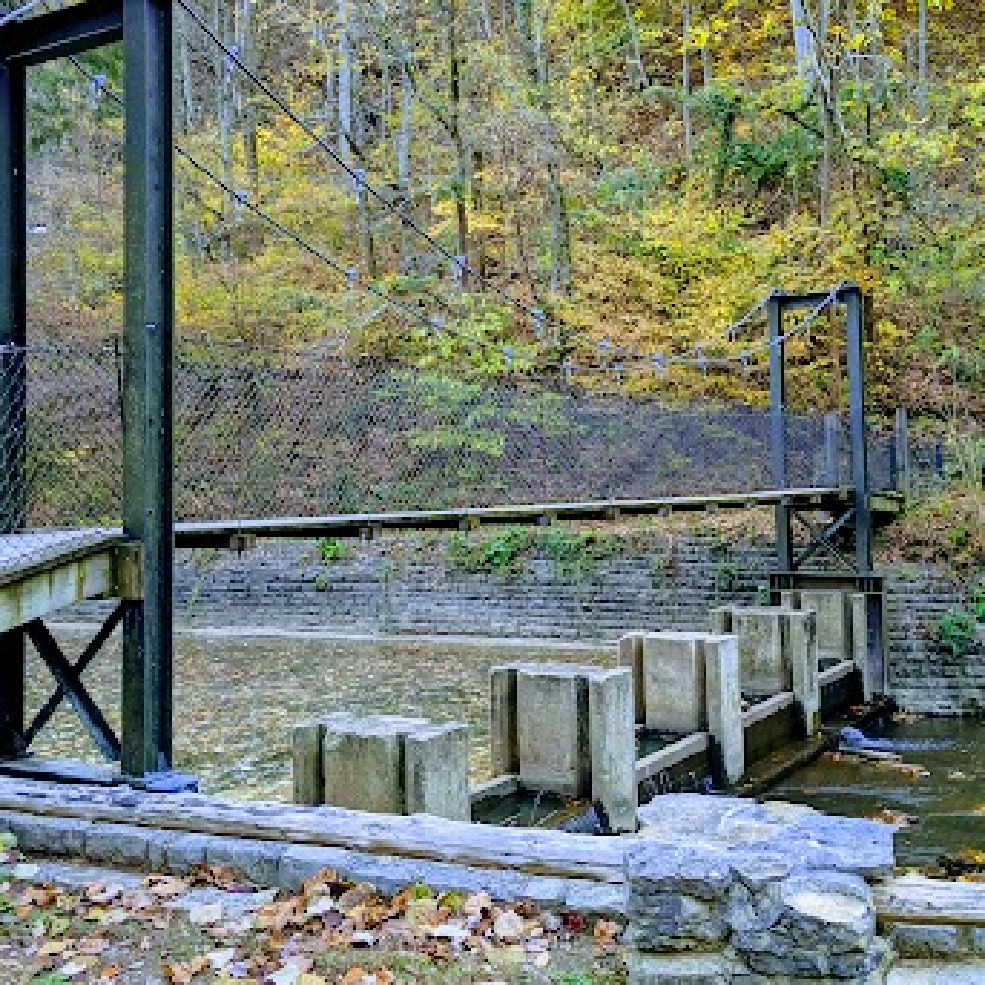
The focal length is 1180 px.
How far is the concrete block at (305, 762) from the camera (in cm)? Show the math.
Edges: (309, 720), (307, 806)
Real size ≈ 36.7 cm
Size in pixels = √((309 − 307)² + (806 − 720)²) = 86 px
Depth = focal length × real size / size in pixels = 1180 × 36.7 / 86 = 503.6 cm
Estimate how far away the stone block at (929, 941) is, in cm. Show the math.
Edges: (890, 941), (968, 941)
Real size ≈ 17.4 cm
Size in pixels = 968 − 890 = 78 px
Depth = focal length × real size / size in pixels = 1180 × 17.4 / 78 = 263.2 cm
